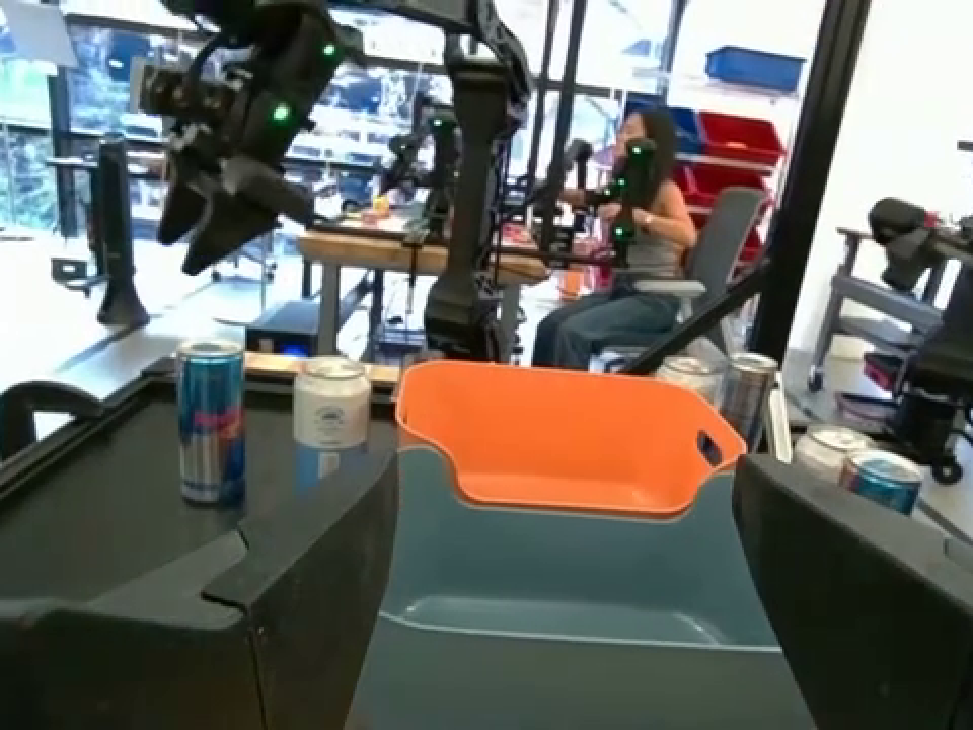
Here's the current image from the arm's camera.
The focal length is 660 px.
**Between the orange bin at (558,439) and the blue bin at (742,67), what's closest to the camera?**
Should be the orange bin.

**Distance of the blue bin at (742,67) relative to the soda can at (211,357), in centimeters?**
It's about 514.3cm.

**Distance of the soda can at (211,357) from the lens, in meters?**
The soda can at (211,357) sits about 0.532m away.

